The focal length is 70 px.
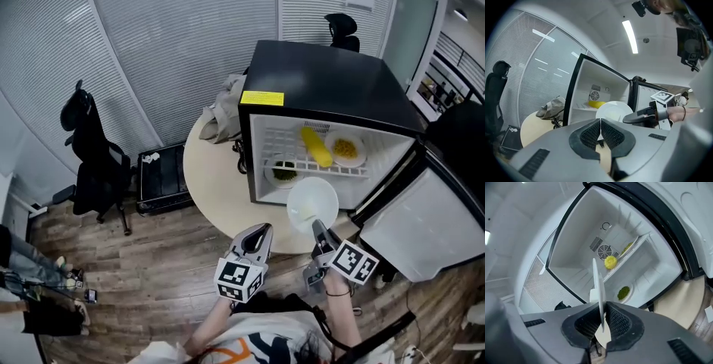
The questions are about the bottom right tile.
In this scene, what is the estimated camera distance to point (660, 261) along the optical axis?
244 millimetres

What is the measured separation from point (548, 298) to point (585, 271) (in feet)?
5.425

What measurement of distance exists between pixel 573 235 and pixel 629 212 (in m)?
0.230

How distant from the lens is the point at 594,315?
0.249 ft

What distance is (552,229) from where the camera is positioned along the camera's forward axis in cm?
123.2

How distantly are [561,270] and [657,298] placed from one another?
0.451m

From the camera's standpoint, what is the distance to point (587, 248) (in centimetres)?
40.0

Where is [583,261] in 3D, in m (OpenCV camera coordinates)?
(-0.105, -0.079, 0.438)

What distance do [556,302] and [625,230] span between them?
1.862 meters

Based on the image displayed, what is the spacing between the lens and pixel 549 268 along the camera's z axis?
0.276m

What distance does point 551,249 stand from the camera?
229mm

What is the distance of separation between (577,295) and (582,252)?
10.63 inches

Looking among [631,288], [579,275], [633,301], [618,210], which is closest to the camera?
[618,210]

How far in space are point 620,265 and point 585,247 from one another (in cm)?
27.5

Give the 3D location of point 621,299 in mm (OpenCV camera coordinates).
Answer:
(122, 150, 336)

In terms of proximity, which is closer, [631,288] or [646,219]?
[646,219]

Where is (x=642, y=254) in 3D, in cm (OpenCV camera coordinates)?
(24.0, -10.3, 30.8)

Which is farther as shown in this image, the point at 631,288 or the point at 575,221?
the point at 631,288

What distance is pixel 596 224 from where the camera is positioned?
0.314 metres

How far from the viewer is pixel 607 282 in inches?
17.47

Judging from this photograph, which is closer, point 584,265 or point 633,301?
point 633,301

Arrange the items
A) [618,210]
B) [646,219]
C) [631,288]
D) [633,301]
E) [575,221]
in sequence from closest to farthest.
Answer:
[646,219] < [618,210] < [575,221] < [633,301] < [631,288]

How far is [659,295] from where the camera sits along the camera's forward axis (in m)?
0.184
